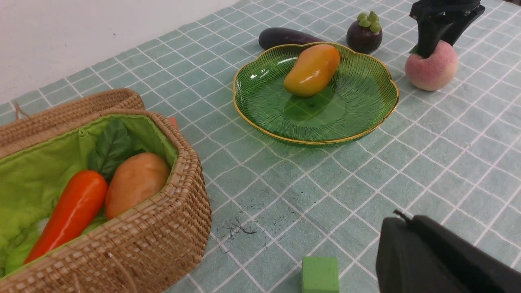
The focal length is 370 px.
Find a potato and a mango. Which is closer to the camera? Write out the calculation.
Potato: at (140, 178), depth ≈ 35.5 cm
Mango: at (314, 70), depth ≈ 53.5 cm
Depths: 35.5 < 53.5
Closer: potato
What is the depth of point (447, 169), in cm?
45.8
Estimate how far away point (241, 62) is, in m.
0.639
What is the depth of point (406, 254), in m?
0.093
